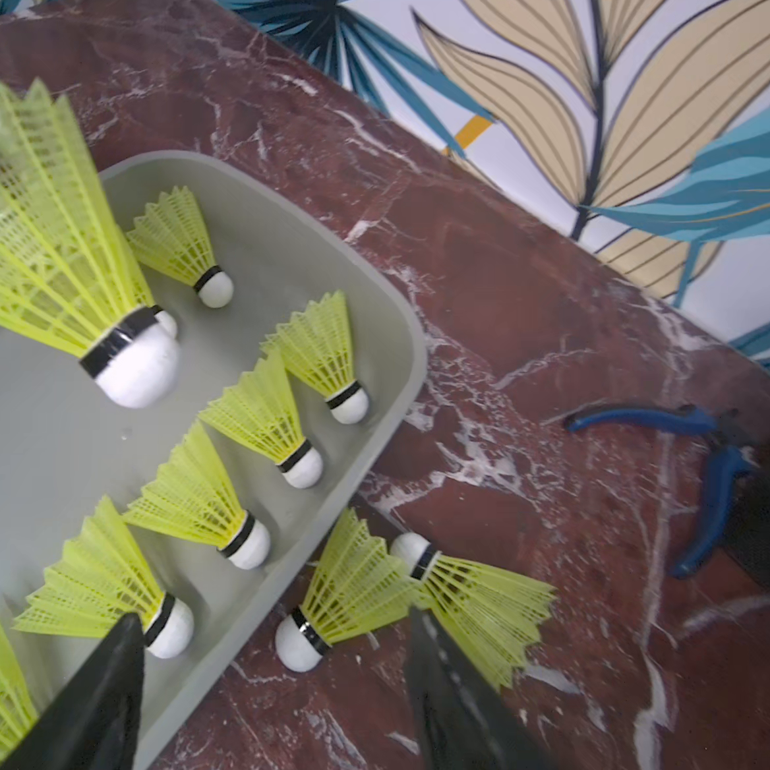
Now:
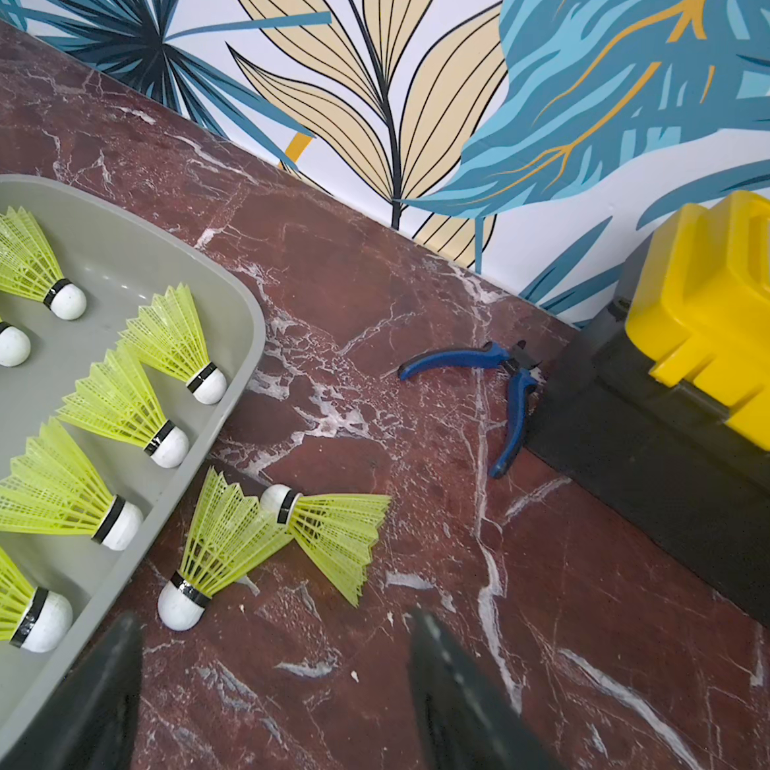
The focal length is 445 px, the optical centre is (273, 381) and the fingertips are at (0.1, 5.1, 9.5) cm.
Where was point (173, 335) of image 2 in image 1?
[322, 347]
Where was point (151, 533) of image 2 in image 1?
[293, 572]
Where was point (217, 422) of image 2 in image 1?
[367, 460]
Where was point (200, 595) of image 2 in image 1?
[321, 641]
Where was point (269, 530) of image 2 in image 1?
[397, 580]
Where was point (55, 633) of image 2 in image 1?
[178, 644]
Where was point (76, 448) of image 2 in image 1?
[215, 456]
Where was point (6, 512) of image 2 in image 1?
[147, 514]
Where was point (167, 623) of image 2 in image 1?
[281, 657]
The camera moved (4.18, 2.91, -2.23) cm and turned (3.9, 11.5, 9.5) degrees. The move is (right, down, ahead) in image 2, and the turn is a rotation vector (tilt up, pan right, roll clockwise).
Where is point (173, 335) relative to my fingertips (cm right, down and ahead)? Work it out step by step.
Match in image 1: (322, 347)
Lens distortion: small
Corrected for the turn = (322, 347) rotated by (-3.9, -11.5, -9.5) degrees = (229, 377)
Disparity in x = 229 − 173 = 56 px
Pixels from centre = 229 − 273 = -44 px
Depth = (focal length × move right − pixels from centre × move ahead) / disparity = (445 × 4.18 − (-44) × (-2.23)) / 56 = (1860.1 − 98.12) / 56 = 1761.98 / 56 = 31.5 cm
Right of the camera ≈ -7.1 cm
Down from the camera ≈ -3.0 cm
Offset = (right, down, depth) − fingertips = (-7.1, -3.0, 31.5) − (0.1, 5.1, 9.5) = (-7.2, -8.1, 22.0) cm
If I closed now, would that point be between the fingertips? no
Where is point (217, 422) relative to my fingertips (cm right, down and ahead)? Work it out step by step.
Match in image 1: (367, 460)
Lens distortion: small
Corrected for the turn = (367, 460) rotated by (-3.9, -11.5, -9.5) degrees = (291, 480)
Disparity in x = 291 − 217 = 74 px
Pixels from centre = 291 − 273 = 18 px
Depth = (focal length × move right − pixels from centre × move ahead) / disparity = (445 × 4.18 − 18 × (-2.23)) / 74 = (1860.1 − (-40.14)) / 74 = 1900.24 / 74 = 25.7 cm
Right of the camera ≈ -3.2 cm
Down from the camera ≈ 2.2 cm
Offset = (right, down, depth) − fingertips = (-3.2, 2.2, 25.7) − (0.1, 5.1, 9.5) = (-3.3, -2.9, 16.2) cm
If I closed now, would that point be between the fingertips? no
